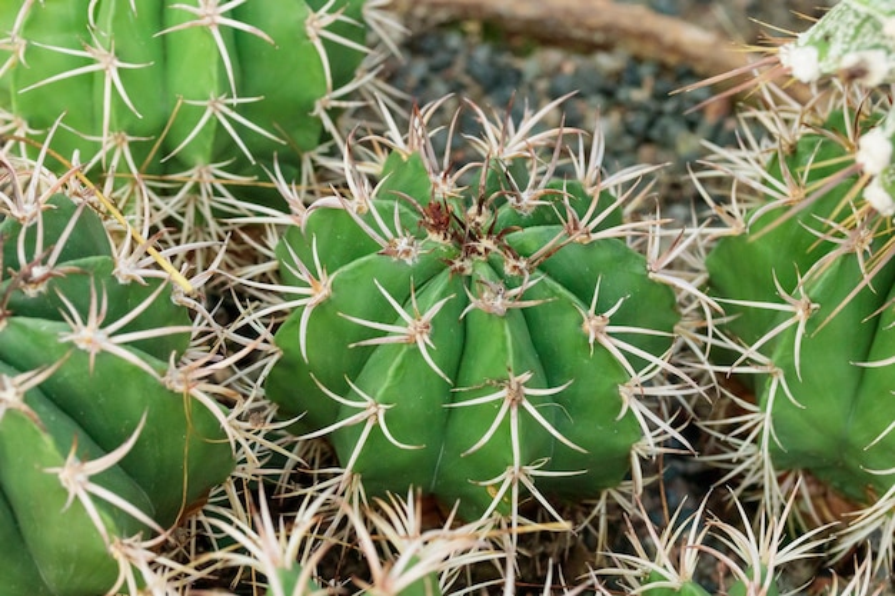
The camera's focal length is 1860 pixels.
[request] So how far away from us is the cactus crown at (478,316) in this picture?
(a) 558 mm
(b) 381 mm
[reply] (a)
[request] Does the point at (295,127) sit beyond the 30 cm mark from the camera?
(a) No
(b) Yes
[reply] (b)
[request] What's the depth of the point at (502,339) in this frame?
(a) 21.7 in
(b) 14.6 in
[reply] (a)
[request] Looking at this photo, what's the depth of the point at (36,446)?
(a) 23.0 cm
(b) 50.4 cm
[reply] (b)
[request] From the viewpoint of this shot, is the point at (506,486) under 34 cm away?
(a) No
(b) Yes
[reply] (a)
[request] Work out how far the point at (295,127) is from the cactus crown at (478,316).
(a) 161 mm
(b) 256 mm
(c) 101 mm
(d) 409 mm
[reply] (a)
